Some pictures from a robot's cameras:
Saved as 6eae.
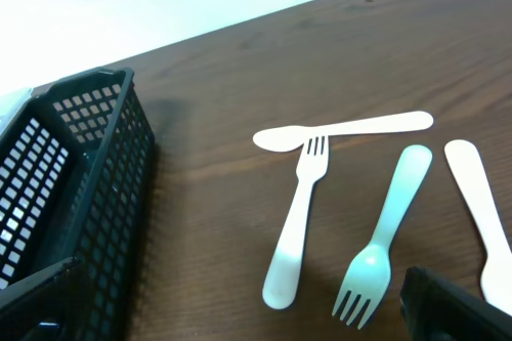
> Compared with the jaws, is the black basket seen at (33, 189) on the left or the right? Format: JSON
{"result": "left"}
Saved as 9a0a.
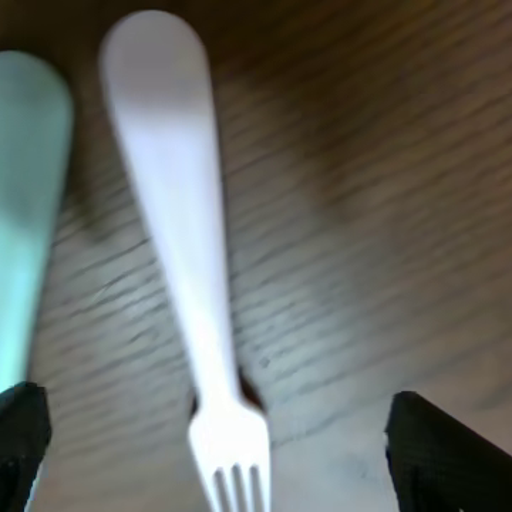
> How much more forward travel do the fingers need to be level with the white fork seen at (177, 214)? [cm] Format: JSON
{"result_cm": 3.8}
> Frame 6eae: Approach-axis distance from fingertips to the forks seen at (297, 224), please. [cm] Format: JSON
{"result_cm": 14.6}
